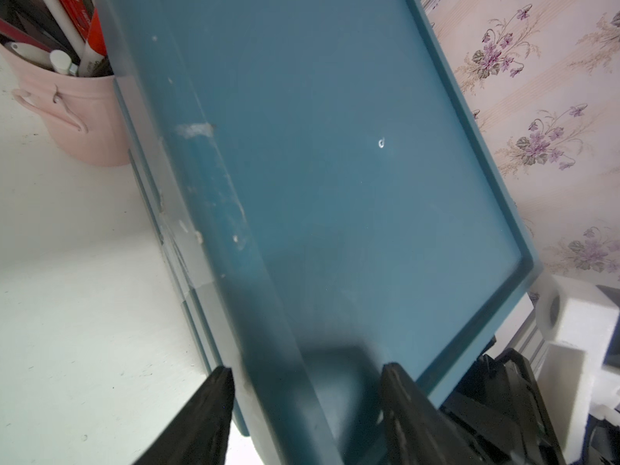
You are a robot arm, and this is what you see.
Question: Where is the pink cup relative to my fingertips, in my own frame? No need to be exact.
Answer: left: 0.17 m, then up: 0.08 m, then forward: 0.14 m

